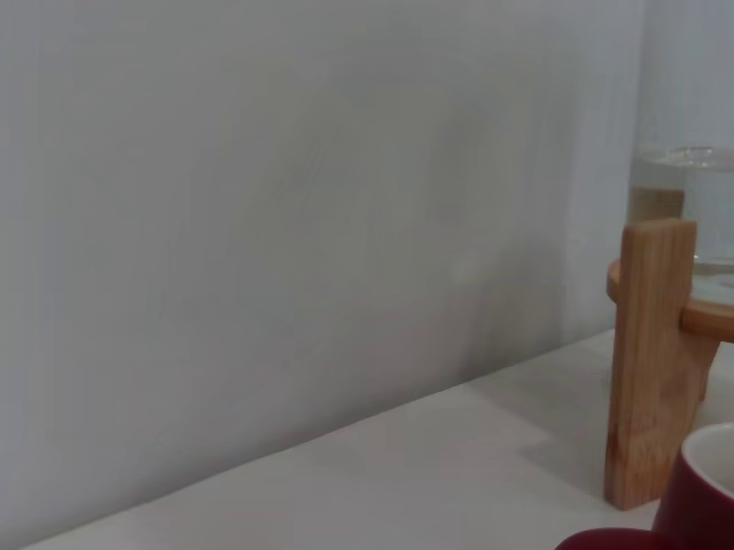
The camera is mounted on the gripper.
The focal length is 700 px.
measured depth of the stand leg at pixel (648, 356):
32.5 centimeters
depth of the point at (670, 166):
33.6 centimeters
farther from camera (the point at (21, 429) vs the point at (341, 207)):
the point at (341, 207)
farther from lens, the point at (536, 437) or the point at (99, 437):
the point at (536, 437)
the point at (553, 89) compared to the point at (148, 531), nearer:
the point at (148, 531)
Euclidean distance the point at (670, 166) to the stand leg at pixel (648, 356):
9.1 centimeters
